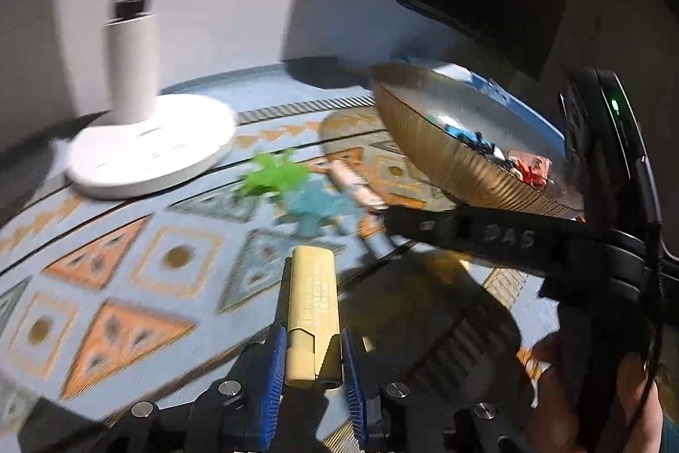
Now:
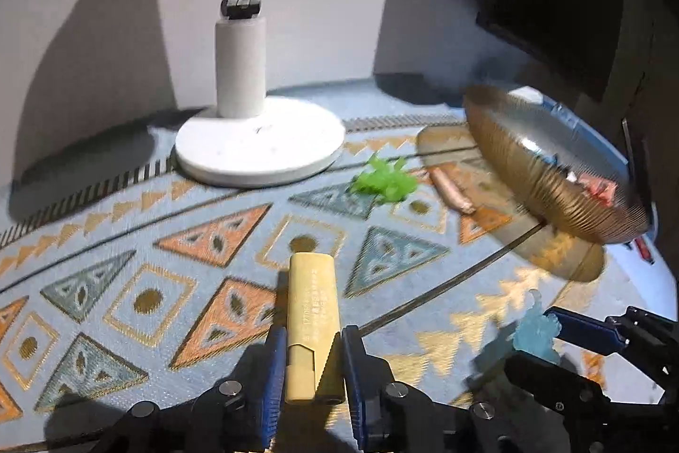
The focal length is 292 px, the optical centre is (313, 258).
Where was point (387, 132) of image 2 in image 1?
[286, 120]
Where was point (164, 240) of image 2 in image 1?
[52, 265]
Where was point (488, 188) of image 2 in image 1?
[399, 173]
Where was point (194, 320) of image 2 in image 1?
[77, 349]
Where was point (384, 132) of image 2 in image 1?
[283, 121]
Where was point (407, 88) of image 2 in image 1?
[318, 72]
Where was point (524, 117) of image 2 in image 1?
[446, 96]
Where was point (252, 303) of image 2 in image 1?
[126, 327]
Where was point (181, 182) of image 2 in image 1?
[71, 199]
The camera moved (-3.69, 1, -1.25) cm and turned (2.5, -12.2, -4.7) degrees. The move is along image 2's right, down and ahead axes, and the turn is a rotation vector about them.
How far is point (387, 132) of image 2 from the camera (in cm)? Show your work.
Same point in image 1: (286, 120)
Lens distortion: too large to triangulate
Estimated depth ≈ 29.3 cm
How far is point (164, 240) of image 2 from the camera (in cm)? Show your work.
Same point in image 1: (52, 265)
Lens distortion: too large to triangulate
Estimated depth ≈ 17.4 cm
